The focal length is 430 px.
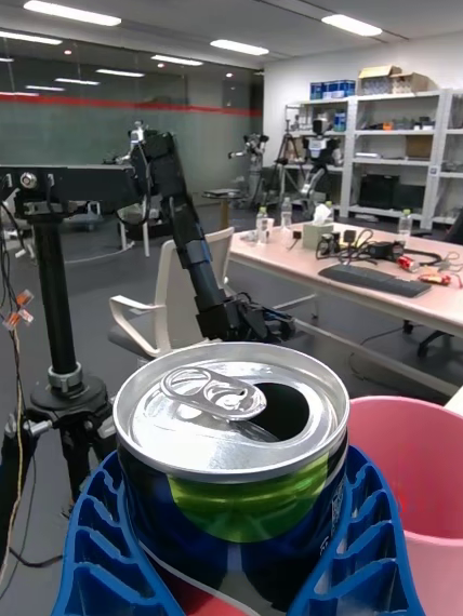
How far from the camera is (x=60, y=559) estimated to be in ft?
4.534

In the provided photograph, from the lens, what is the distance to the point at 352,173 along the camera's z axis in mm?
7094

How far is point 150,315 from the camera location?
2113 millimetres

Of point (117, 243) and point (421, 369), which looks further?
point (117, 243)

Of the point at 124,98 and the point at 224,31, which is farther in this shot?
the point at 124,98

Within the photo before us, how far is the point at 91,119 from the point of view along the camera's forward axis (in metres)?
6.485

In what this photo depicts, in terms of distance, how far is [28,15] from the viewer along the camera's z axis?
5490 mm

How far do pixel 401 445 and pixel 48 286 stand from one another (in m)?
0.446

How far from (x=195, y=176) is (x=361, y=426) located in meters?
7.631

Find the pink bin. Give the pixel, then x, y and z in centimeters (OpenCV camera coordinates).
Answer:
(436, 499), at (19.2, 17.9, 39.0)

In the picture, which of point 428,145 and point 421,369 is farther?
point 428,145

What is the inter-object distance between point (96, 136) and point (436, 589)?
23.789ft

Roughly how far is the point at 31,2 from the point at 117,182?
618.1 cm

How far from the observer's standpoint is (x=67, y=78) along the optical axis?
6.198 meters

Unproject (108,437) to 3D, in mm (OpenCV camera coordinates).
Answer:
(-166, 175, 577)

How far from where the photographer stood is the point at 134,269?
14.729ft

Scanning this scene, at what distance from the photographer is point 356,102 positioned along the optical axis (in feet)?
21.945

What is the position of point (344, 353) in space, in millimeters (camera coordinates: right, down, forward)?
(745, 302, 2779)
